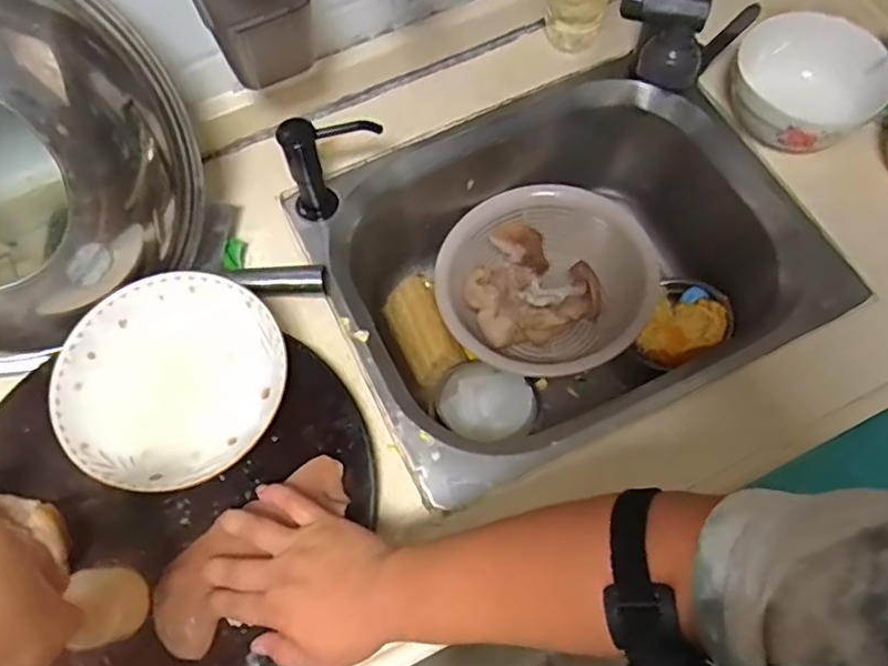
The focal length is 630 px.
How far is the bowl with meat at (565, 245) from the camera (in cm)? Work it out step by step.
Edge pixels: (434, 279), (662, 279)
Actual span ≈ 30.8 cm
Span in pixels = 662 − 434 = 228 px
Depth = focal length × actual span / span in pixels = 630 × 30.8 / 228 = 85.1 cm
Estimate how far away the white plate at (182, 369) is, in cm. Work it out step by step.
Edge pixels: (50, 381), (286, 381)
Actual span ≈ 21.2 cm
Span in pixels = 286 − 50 = 236 px
Depth = focal length × actual span / span in pixels = 630 × 21.2 / 236 = 56.6 cm
